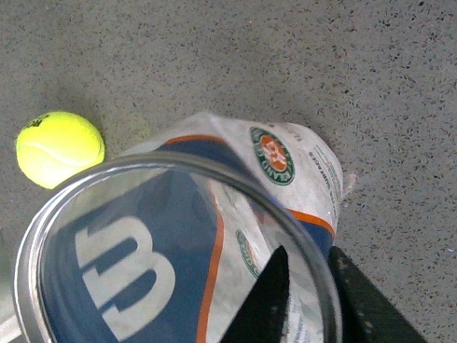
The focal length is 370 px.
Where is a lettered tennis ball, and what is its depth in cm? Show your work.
Location: (59, 144)
Edges: (19, 166), (93, 126)
Apparent size = √((93 − 19)² + (166 − 126)²) = 84 px
Physical size ≈ 6.7 cm
Depth = focal length × physical size / apparent size = 370 × 6.7 / 84 = 29.5 cm
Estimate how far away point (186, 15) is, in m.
0.29
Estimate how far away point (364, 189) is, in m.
0.27
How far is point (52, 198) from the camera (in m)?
0.10
